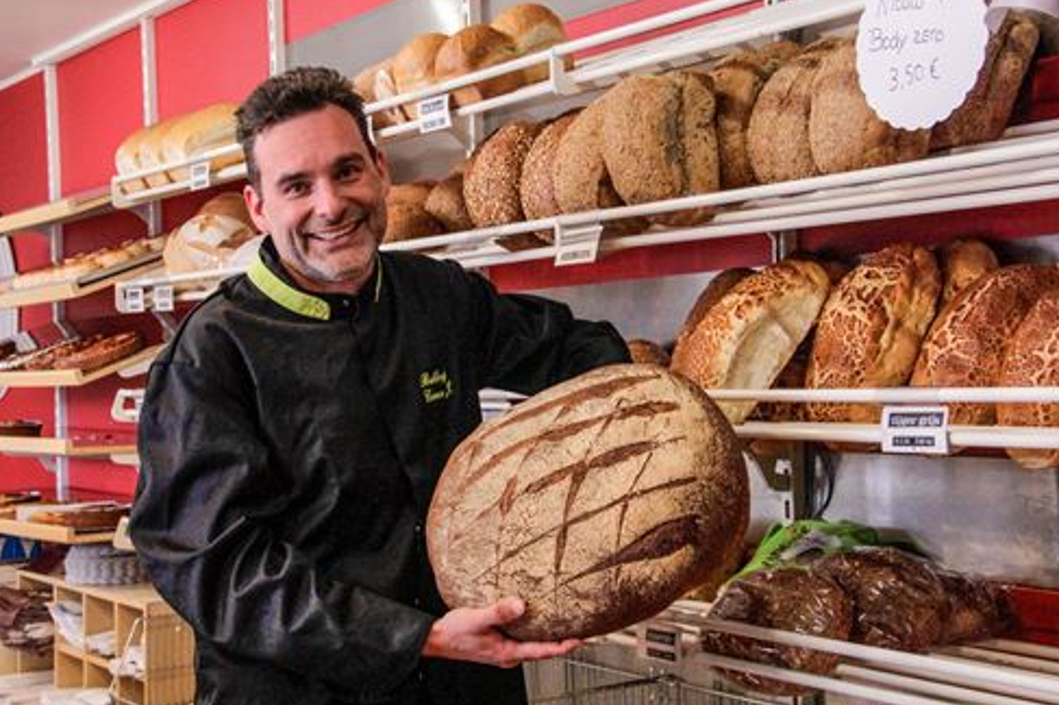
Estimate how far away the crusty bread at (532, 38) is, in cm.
258.6
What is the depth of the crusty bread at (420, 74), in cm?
269.3
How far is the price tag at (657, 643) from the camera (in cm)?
183.4
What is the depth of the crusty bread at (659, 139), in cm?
198.0
